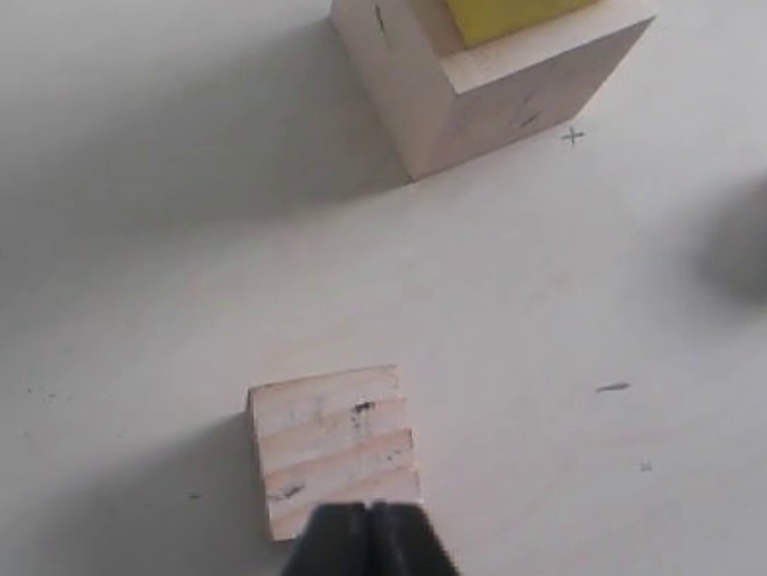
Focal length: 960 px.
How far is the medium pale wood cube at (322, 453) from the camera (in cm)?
30.3
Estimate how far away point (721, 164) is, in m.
0.403
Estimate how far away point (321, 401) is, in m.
0.307
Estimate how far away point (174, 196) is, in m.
0.368
